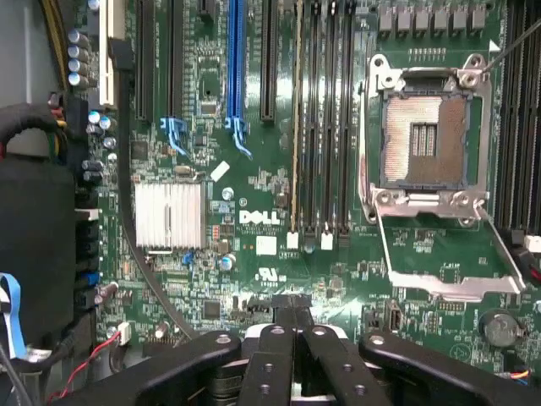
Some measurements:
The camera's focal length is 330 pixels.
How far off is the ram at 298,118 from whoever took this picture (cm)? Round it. 21 cm
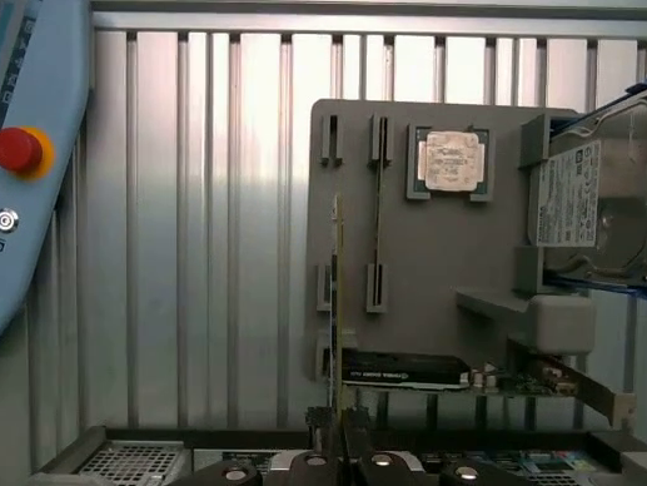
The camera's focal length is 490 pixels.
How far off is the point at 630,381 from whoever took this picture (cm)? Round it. 39 cm
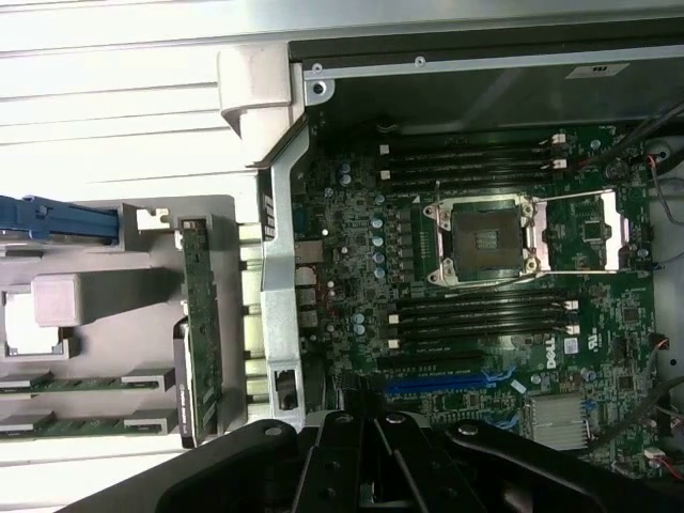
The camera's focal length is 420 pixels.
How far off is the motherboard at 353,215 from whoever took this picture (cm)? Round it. 35 cm
